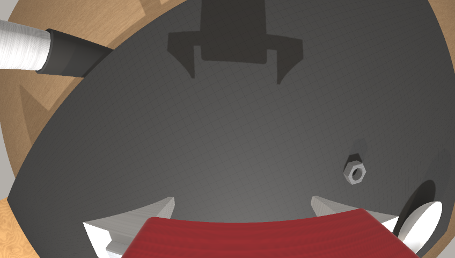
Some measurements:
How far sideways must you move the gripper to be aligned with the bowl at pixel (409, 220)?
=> right 0.315 m
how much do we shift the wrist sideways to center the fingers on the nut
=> right 0.158 m
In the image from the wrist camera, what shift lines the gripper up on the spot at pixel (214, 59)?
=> left 0.026 m and up 0.106 m
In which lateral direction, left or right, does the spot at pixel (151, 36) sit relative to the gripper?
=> left
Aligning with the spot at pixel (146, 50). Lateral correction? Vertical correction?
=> left 0.111 m and up 0.125 m
